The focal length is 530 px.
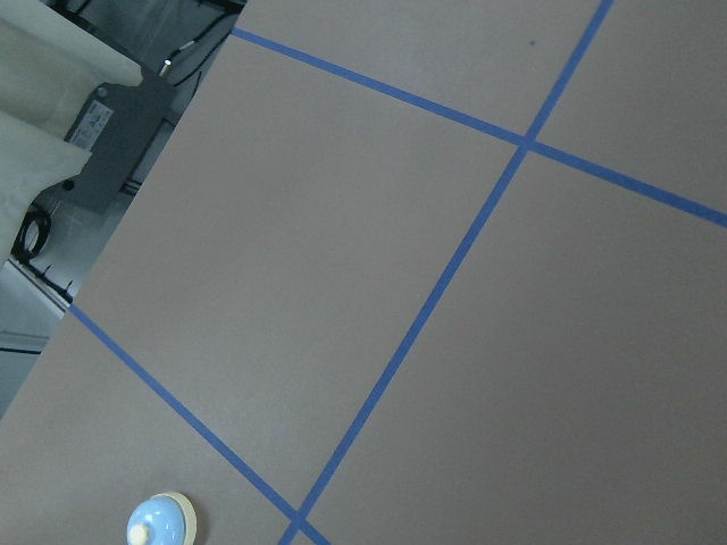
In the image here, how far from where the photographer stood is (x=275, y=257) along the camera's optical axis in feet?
1.820

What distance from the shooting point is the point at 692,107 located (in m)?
0.416

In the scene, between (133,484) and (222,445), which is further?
(133,484)

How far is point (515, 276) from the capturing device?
440 millimetres

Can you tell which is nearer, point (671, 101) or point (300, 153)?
point (671, 101)

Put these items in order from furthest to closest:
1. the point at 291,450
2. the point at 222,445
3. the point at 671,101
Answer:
1. the point at 222,445
2. the point at 291,450
3. the point at 671,101

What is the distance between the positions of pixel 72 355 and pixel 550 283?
560mm

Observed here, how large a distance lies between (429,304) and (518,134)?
0.173 meters

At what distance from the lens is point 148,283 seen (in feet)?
2.050

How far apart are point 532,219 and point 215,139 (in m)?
0.399

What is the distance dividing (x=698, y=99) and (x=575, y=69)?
0.103 m

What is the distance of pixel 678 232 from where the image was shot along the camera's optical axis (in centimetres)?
39.5

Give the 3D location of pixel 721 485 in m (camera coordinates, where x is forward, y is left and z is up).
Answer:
(0.341, -0.233, -0.137)

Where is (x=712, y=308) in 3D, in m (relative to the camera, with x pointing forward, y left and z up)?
(0.372, -0.247, -0.024)

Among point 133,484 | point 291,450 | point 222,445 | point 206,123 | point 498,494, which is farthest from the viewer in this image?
point 206,123

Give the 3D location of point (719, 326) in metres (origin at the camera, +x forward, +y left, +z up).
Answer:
(0.367, -0.249, -0.036)

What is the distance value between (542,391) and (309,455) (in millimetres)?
211

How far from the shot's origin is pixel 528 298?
430 millimetres

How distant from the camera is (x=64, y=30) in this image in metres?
1.098

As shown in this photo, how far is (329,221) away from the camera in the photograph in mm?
537

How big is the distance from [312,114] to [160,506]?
0.435 metres

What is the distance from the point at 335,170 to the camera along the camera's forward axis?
1.814 feet
